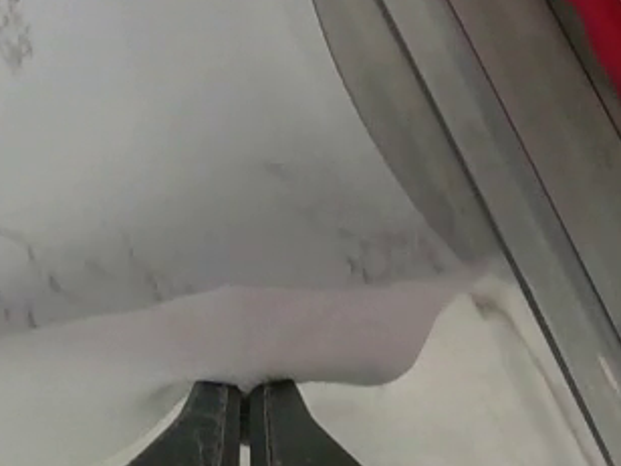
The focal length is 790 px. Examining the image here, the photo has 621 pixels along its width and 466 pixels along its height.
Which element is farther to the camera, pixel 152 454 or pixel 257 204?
pixel 257 204

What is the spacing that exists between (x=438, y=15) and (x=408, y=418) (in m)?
0.134

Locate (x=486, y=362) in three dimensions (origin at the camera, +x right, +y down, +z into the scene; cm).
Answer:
(5.6, 4.1, 25.3)

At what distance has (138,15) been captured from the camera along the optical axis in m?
0.284

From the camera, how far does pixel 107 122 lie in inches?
11.15

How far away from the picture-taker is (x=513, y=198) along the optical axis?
26.2cm

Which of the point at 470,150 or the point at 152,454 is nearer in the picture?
the point at 152,454

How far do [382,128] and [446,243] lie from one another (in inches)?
1.74

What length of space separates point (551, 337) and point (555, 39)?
3.78 inches

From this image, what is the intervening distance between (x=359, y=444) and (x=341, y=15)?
0.144 meters

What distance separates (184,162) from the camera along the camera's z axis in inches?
10.95

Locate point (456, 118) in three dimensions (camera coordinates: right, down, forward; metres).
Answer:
(0.048, -0.038, 0.266)

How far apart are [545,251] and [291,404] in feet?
0.544

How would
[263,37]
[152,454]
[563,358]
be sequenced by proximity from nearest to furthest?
1. [152,454]
2. [563,358]
3. [263,37]

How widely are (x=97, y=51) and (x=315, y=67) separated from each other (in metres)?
0.081

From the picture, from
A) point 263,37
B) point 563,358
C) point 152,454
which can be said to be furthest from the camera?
point 263,37

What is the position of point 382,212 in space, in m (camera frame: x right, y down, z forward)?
(0.024, -0.007, 0.268)

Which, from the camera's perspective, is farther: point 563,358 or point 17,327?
point 17,327

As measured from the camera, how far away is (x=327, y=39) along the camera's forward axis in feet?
0.900

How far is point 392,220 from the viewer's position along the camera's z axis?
0.876 ft

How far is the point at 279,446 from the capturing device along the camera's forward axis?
0.097 m

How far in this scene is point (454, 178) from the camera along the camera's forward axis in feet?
0.870

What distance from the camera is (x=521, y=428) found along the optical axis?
0.252m
